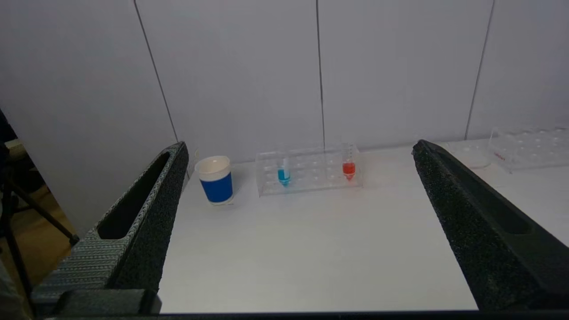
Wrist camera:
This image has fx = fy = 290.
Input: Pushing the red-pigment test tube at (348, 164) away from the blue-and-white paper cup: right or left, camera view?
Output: Right
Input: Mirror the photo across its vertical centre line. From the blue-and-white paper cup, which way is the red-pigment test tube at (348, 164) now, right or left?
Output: Left
